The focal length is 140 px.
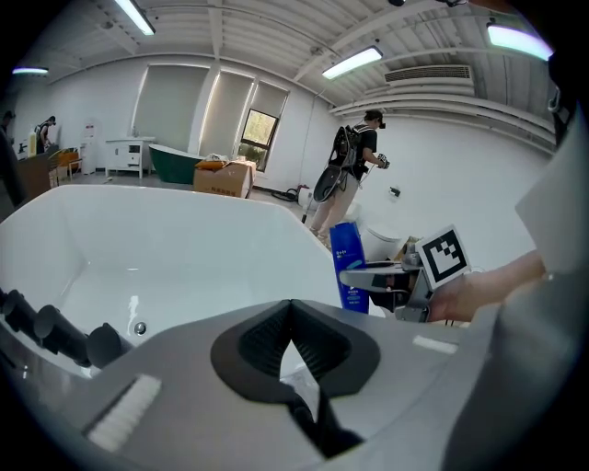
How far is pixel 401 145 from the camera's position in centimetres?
187.6

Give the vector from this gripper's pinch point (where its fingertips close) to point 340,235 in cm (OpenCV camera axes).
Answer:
(7.9, -4.8, 13.0)

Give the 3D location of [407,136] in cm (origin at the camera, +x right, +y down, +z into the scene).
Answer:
(206.7, -173.0, 176.1)

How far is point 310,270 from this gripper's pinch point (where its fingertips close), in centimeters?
41.9

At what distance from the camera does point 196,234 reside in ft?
2.023

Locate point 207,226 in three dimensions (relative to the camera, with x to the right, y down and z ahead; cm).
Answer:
(-43.0, -3.0, 64.4)

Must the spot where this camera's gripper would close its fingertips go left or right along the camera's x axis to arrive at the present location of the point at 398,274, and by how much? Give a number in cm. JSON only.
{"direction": "right", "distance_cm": 14.8}

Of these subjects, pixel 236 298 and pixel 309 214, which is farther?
pixel 309 214

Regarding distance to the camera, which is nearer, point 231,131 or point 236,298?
point 236,298

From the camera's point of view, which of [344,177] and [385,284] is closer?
[385,284]

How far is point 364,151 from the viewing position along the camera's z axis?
1227mm

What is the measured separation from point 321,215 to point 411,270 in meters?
1.698

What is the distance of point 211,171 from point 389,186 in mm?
2917

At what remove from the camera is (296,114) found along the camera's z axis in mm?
2832

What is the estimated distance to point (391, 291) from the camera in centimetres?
17.3

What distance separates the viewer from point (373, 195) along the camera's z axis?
2430 millimetres

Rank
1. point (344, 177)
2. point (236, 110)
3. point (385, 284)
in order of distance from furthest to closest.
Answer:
point (236, 110)
point (344, 177)
point (385, 284)

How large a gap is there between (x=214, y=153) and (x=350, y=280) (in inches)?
145.69

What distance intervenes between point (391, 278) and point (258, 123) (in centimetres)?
388.4

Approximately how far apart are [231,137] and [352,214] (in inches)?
123.95

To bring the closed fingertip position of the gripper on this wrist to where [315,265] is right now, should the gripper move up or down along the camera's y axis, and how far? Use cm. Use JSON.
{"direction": "down", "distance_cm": 6.8}

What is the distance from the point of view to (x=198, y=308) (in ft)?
1.894

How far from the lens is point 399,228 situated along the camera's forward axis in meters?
1.974

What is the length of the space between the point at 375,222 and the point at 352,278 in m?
2.639

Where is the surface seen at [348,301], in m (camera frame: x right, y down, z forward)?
(0.102, 0.125, 0.228)

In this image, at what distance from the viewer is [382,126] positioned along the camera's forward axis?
4.011ft

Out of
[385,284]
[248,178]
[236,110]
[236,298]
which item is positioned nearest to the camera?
[385,284]
